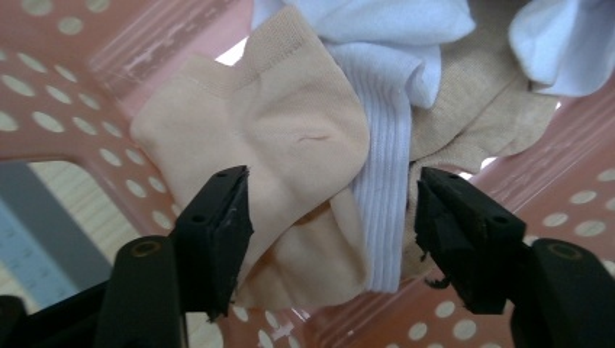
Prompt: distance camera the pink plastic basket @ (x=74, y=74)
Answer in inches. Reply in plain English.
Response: I'd say 5.4in.

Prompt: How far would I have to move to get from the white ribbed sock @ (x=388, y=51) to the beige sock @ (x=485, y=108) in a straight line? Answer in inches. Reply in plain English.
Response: ~2.1in

